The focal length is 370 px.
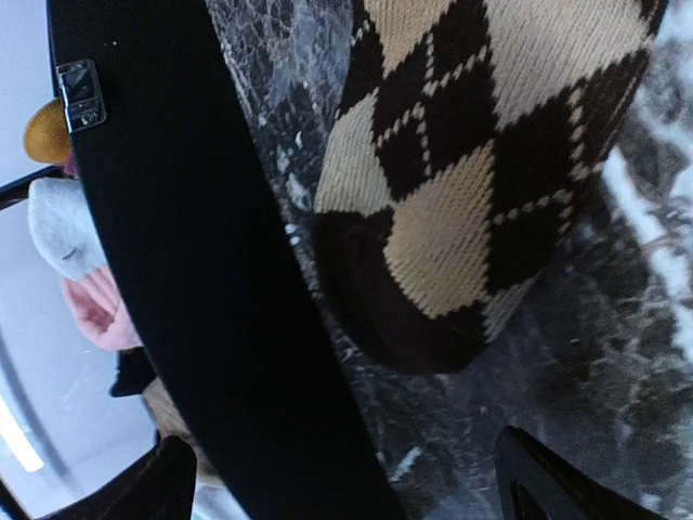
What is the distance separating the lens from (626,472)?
7.5cm

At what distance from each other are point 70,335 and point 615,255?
41.3cm

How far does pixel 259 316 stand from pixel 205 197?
0.175 feet

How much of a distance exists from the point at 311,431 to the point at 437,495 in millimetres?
73

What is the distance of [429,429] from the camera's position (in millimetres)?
140

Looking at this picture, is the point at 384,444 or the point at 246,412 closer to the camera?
the point at 246,412

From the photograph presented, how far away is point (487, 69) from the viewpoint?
63 millimetres

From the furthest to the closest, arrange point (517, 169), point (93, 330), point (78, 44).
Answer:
point (93, 330) → point (78, 44) → point (517, 169)

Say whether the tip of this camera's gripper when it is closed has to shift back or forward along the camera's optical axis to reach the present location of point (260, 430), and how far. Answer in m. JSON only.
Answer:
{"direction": "forward", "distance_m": 0.053}

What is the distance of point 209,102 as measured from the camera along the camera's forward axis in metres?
0.143

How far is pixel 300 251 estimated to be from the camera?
16.0cm

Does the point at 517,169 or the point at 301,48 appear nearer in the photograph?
the point at 517,169

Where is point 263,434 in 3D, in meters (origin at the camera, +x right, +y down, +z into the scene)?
(-0.032, 0.075, 0.146)

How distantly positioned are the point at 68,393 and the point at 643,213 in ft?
1.429

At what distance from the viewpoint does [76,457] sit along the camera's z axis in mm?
286

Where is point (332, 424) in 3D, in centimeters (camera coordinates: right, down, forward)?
(-0.2, 7.8, 16.8)

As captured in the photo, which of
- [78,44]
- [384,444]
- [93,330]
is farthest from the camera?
[384,444]

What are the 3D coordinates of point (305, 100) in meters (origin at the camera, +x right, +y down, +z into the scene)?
(-0.011, -0.056, 0.120)

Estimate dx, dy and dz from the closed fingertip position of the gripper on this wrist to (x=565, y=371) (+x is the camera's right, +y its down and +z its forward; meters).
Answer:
(0.059, -0.025, -0.008)

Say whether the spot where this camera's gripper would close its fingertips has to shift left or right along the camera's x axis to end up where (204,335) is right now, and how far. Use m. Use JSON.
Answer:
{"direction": "left", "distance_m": 0.054}

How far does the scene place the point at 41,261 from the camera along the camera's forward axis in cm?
29.1

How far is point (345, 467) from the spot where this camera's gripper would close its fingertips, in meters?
0.092

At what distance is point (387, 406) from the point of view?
0.157 metres

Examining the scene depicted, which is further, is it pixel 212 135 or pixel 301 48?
pixel 212 135

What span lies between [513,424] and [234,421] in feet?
0.350

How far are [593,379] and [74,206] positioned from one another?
7.29 inches

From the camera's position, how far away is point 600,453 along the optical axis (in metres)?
0.081
